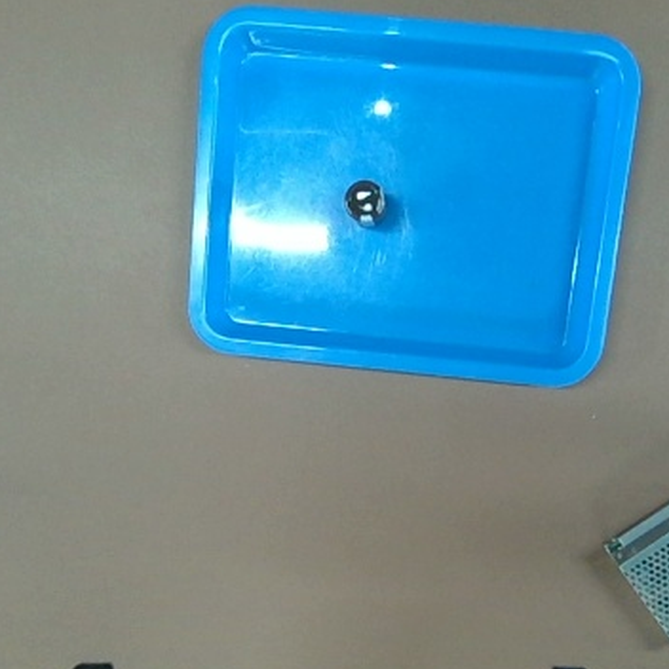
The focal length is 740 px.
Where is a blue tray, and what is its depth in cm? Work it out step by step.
Pixel: (493, 132)
Endpoints: (197, 178), (619, 214)
Apparent size = sqrt((619 - 197)**2 + (214 - 178)**2) = 424 px
Actual size ~ 33.0 cm
Distance from the camera = focal length * actual size / apparent size = 740 * 33.0 / 424 = 57.6 cm
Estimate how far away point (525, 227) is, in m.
0.596
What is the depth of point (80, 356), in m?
0.632
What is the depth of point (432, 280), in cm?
60.7
